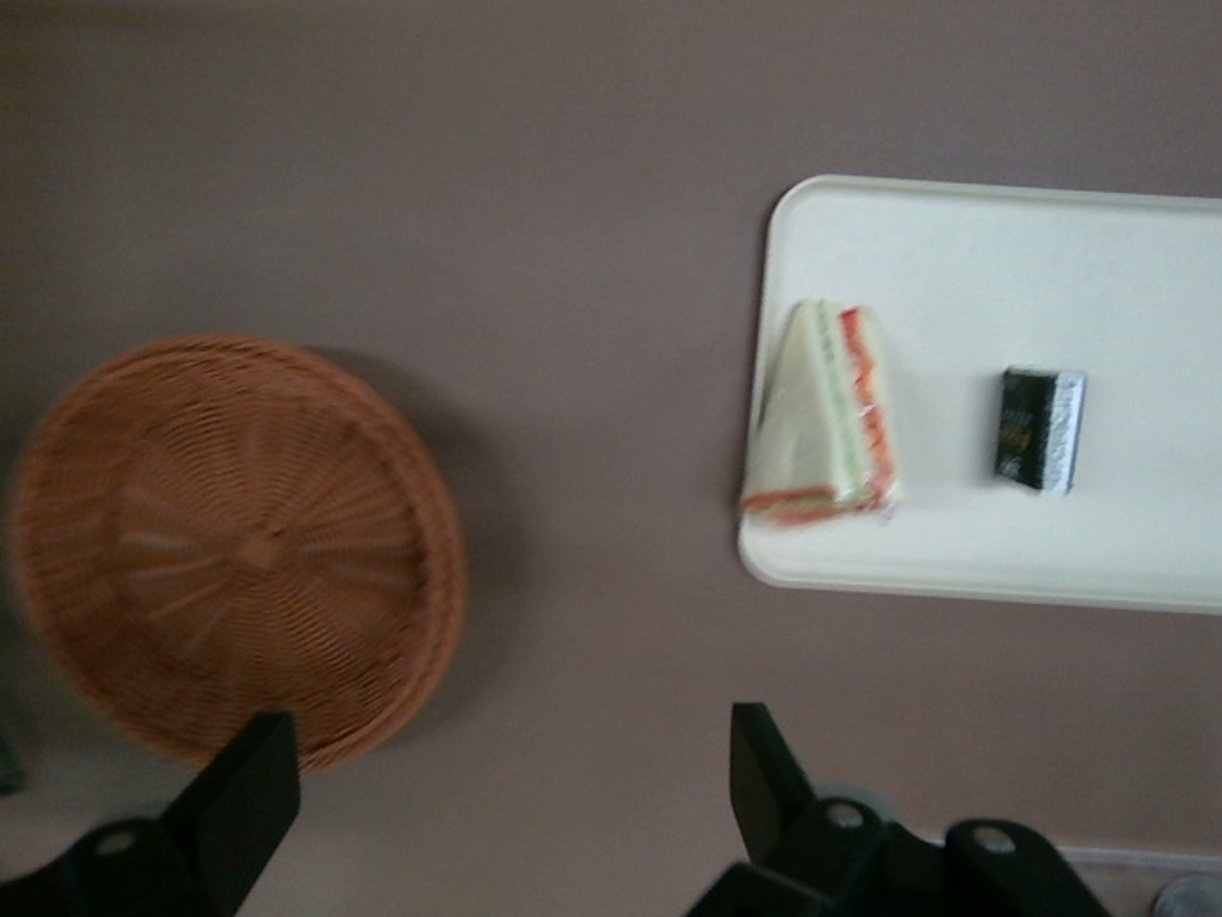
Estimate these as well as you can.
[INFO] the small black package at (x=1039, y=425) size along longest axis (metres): 0.071
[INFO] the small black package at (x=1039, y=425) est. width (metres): 0.048
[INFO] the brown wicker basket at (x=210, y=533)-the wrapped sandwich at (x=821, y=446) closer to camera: wrapped sandwich
